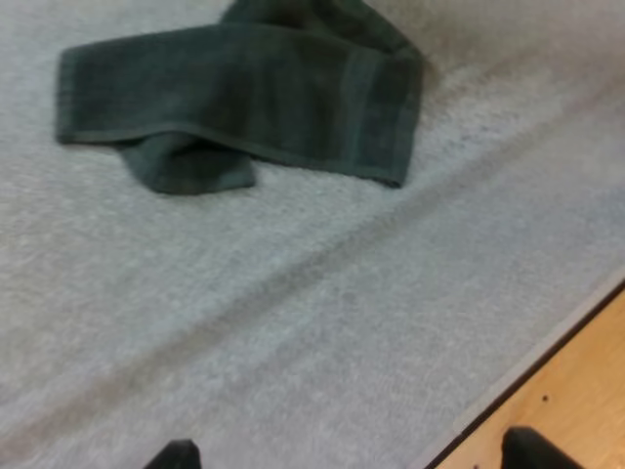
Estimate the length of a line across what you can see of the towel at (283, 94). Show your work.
True size ≈ 27.8 cm
Edge pixels: (57, 103), (419, 89)
Size in pixels = sqrt((419 - 57)^2 + (103 - 89)^2) = 362 px
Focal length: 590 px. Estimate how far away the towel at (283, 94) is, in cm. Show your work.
Depth = focal length * true size / size in pixels = 590 * 27.8 / 362 = 45.3 cm
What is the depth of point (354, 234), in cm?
42.3
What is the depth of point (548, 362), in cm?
40.1
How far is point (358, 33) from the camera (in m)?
0.51
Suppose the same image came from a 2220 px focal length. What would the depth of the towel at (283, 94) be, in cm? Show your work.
Depth = focal length * true size / size in pixels = 2220 * 27.8 / 362 = 170.5 cm
